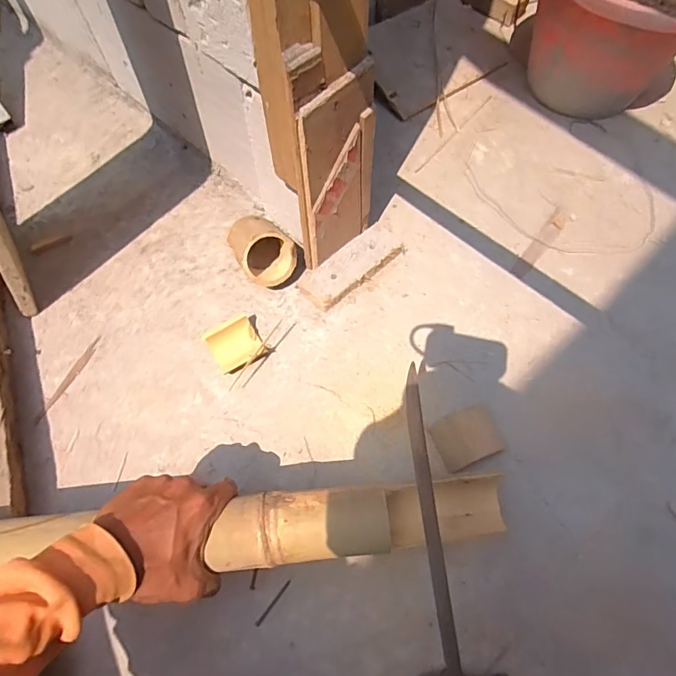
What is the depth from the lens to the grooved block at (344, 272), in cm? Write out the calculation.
Edges: (307, 298), (392, 233)
Real span parallel to the image plane ≈ 15.0 cm
Apparent span = √((392 - 307)² + (298 - 233)²) = 107 px
Focal length ≈ 460 px
Distance = focal length · real span / apparent span = 460 · 15.0 / 107 = 64.5 cm
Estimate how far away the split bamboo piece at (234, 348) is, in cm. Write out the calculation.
Edges: (212, 357), (257, 332)
Real span parallel to the image plane ≈ 6.6 cm
Apparent span = √((257 - 212)² + (357 - 332)²) = 51 px
Distance = focal length · real span / apparent span = 460 · 6.6 / 51 = 59.5 cm
